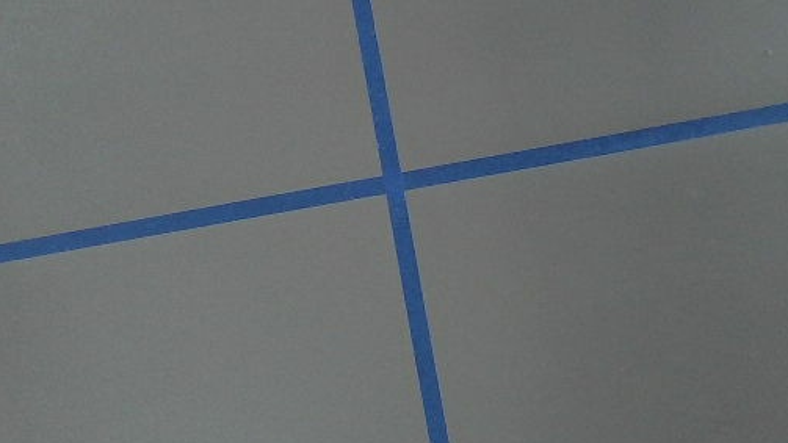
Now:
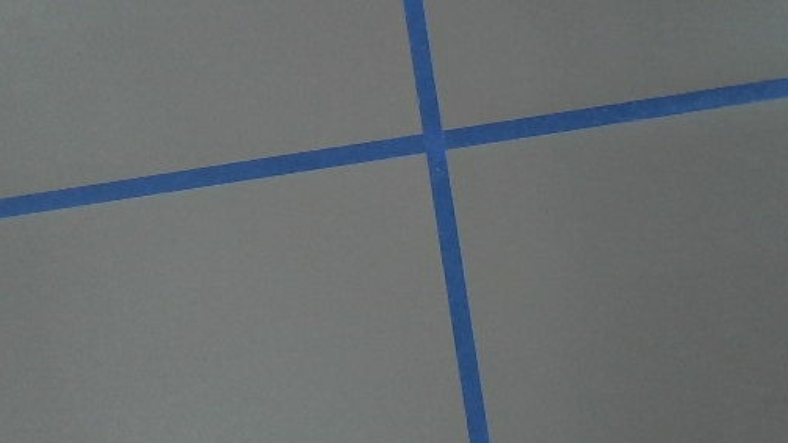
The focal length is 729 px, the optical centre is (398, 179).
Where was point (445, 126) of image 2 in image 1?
[404, 168]
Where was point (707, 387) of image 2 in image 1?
[659, 411]
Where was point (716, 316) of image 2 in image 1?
[666, 343]
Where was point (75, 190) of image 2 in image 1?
[52, 238]
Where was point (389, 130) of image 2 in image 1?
[350, 173]
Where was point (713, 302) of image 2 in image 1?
[662, 330]
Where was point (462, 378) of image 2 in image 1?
[427, 408]
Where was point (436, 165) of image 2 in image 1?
[396, 205]
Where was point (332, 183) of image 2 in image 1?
[298, 225]
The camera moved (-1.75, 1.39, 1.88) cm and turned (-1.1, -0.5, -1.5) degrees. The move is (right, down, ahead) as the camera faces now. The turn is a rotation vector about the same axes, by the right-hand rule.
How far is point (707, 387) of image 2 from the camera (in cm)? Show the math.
Same point in image 1: (659, 411)
Lens distortion: small
Without the rotation = (659, 411) rotated by (1.1, 0.5, 1.5) degrees = (659, 403)
Parallax in x = 659 - 707 = -48 px
Pixels from centre = 659 - 398 = 261 px
Depth = (focal length · move right - pixels from centre · move ahead) / parallax = (729 · (-1.75) - 261 · 1.88) / (-48) = (-1275.75 - 490.68) / (-48) = -1766.43 / (-48) = 36.8 cm
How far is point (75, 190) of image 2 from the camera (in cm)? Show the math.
Same point in image 1: (52, 238)
Lens distortion: small
Without the rotation = (52, 238) rotated by (1.1, 0.5, 1.5) degrees = (59, 215)
Parallax in y = 215 - 190 = 25 px
Pixels from centre = 215 - 179 = 36 px
Depth = (focal length · move down - pixels from centre · move ahead) / parallax = (729 · 1.39 - 36 · 1.88) / 25 = (1013.31 - 67.68) / 25 = 945.63 / 25 = 37.8 cm
